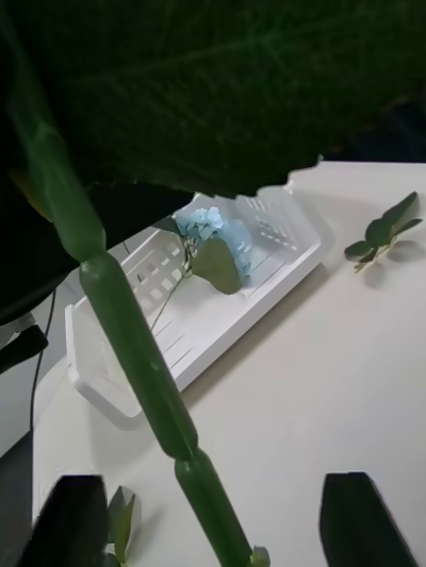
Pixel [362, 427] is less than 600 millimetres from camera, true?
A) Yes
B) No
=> A
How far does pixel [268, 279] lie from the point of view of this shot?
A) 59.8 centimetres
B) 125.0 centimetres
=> A
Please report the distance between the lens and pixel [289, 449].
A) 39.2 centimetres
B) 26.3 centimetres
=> A
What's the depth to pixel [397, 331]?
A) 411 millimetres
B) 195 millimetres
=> A
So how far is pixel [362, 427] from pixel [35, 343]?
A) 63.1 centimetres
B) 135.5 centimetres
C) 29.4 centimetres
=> C
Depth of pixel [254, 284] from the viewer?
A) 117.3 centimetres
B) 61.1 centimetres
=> B
